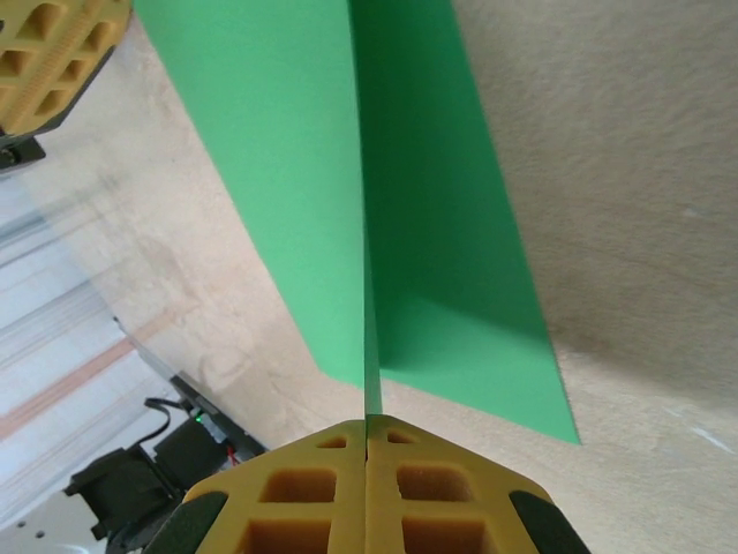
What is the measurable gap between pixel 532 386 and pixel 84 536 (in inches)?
16.71

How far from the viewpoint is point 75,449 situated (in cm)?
69.5

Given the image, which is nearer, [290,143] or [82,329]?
[290,143]

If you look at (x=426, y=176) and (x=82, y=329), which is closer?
(x=426, y=176)

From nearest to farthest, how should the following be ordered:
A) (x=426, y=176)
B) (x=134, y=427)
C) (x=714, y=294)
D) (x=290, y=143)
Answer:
(x=714, y=294) < (x=426, y=176) < (x=290, y=143) < (x=134, y=427)

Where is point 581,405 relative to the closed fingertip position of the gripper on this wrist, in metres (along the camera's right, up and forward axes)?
(0.044, 0.006, 0.001)

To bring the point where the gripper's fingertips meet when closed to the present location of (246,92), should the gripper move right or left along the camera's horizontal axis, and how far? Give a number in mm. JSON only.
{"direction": "left", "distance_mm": 31}

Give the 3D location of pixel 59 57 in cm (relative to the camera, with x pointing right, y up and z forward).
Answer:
(-7.7, 5.4, 11.3)

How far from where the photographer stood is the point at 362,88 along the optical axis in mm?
85

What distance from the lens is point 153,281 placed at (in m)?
0.322

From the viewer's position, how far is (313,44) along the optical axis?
0.289ft

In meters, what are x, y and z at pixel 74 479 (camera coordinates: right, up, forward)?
(-0.257, -0.180, 0.396)

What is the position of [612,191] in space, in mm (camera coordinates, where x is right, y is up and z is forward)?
(36, 12, 65)

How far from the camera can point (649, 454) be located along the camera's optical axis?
0.089 metres

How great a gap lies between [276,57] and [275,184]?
3.8 centimetres

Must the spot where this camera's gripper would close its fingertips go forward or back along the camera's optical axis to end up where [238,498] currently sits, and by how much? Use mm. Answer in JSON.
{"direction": "back", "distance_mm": 32}

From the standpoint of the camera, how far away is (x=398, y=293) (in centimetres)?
11.4

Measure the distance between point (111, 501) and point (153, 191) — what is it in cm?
33.0

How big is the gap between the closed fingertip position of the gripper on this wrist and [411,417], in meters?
0.065

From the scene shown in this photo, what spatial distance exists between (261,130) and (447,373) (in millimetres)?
81

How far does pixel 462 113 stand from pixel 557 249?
2.8 centimetres

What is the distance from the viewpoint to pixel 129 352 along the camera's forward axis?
72.0cm

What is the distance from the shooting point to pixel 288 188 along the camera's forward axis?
0.410 feet

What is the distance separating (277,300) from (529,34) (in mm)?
138

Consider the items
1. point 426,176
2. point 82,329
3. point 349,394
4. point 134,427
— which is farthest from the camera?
point 134,427

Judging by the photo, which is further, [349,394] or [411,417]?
[349,394]

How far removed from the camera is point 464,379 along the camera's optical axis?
0.118 meters
